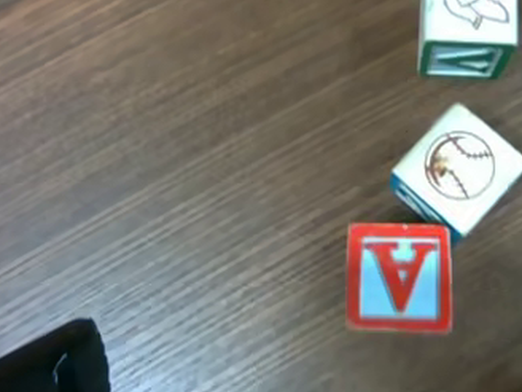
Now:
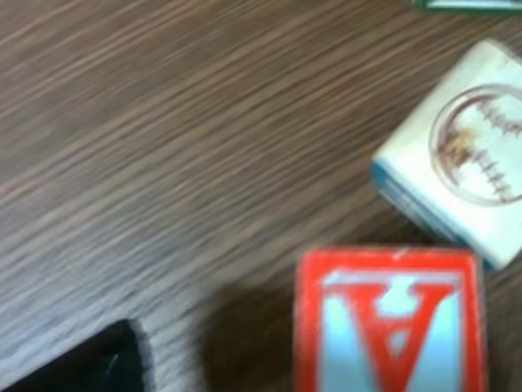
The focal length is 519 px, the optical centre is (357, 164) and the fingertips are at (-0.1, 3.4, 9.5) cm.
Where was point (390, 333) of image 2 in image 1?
[399, 271]
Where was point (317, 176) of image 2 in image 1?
[352, 183]
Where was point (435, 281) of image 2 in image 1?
[424, 242]
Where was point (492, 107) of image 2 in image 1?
[460, 143]
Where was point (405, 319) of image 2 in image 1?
[407, 263]
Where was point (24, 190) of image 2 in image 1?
[165, 188]
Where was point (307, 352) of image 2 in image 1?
[353, 280]
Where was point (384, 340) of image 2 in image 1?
[395, 274]
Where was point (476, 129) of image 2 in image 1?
[451, 156]
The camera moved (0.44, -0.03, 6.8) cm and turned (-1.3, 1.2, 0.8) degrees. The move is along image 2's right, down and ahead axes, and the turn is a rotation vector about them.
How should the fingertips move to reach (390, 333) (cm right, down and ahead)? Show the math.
Same point in image 1: (399, 271)
Lens distortion: small
Corrected for the turn = (399, 271) rotated by (1.3, -1.2, -0.8) degrees = (389, 258)
Shift in y = 258 - 333 = -75 px
Pixels from centre = 258 - 164 = 94 px
Depth = (focal length · move down - pixels from centre · move ahead) / shift = (519 · (-0.03) - 94 · 6.8) / (-75) = (-15.57 - 639.2) / (-75) = -654.77 / (-75) = 8.7 cm
Right of the camera = (x - centre x) · depth / focal length = (390 - 357) · 8.7 / 519 = 0.6 cm
Down from the camera = (y - centre y) · depth / focal length = (333 - 164) · 8.7 / 519 = 2.8 cm
Offset = (right, down, depth) - fingertips = (0.6, 2.8, 8.7) - (-0.1, 3.4, 9.5) = (0.7, -0.6, -0.8) cm
Between the fingers? yes
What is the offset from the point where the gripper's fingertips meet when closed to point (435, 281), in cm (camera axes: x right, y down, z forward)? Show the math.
Same point in image 1: (424, 242)
Lens distortion: small
Corrected for the turn = (424, 242) rotated by (1.3, -1.2, -0.8) degrees = (414, 229)
Shift in y = 229 - 281 = -52 px
Pixels from centre = 229 - 164 = 65 px
Depth = (focal length · move down - pixels from centre · move ahead) / shift = (519 · (-0.03) - 65 · 6.8) / (-52) = (-15.57 - 442) / (-52) = -457.57 / (-52) = 8.8 cm
Right of the camera = (x - centre x) · depth / focal length = (435 - 357) · 8.8 / 519 = 1.3 cm
Down from the camera = (y - centre y) · depth / focal length = (281 - 164) · 8.8 / 519 = 2.0 cm
Offset = (right, down, depth) - fingertips = (1.3, 2.0, 8.8) - (-0.1, 3.4, 9.5) = (1.4, -1.4, -0.7) cm
Between the fingers? maybe
